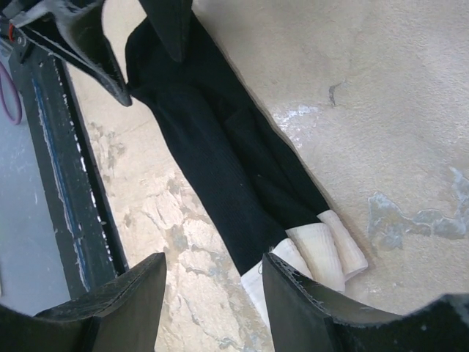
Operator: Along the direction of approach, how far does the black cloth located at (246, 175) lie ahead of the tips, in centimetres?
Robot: 7.1
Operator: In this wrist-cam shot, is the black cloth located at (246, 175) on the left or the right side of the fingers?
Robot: right
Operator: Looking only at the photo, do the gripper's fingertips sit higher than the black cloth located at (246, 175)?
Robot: no
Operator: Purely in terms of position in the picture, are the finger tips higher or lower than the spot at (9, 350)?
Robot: higher
